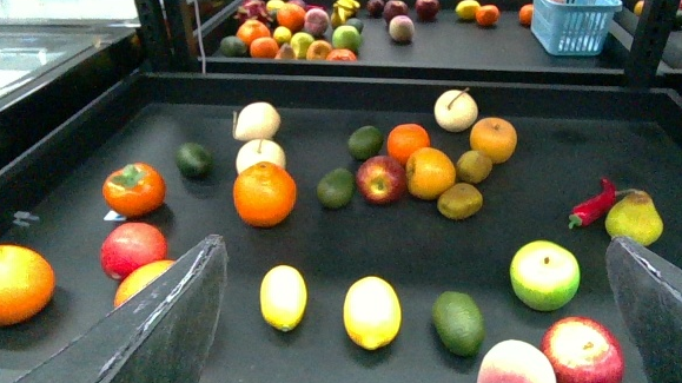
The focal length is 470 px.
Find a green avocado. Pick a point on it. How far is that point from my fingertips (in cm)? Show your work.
Where the fingertips would meet: at (412, 253), depth ~ 10.0 cm
Green avocado: at (457, 323), depth ~ 52.7 cm
Ahead = object depth - fingertip depth = 52.7 - 10.0 = 42.7 cm
Right of the fingertips ~ 8.5 cm
Down from the fingertips ~ 17.5 cm
Distance = sqrt(ahead**2 + right**2 + down**2) = sqrt(42.7**2 + 8.5**2 + 17.5**2) = 46.9 cm
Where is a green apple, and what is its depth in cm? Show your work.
Pixel: (545, 275)
Edges: (509, 276), (580, 276)
Apparent span = 580 - 509 = 71 px
Actual span ~ 8.4 cm
Distance = focal length * actual span / apparent span = 470 * 8.4 / 71 = 55.6 cm
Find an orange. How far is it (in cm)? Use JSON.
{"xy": [265, 193], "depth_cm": 68.9}
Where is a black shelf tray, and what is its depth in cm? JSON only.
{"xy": [563, 166], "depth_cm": 87.9}
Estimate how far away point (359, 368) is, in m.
0.526
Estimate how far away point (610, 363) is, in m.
0.464
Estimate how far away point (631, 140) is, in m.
0.962
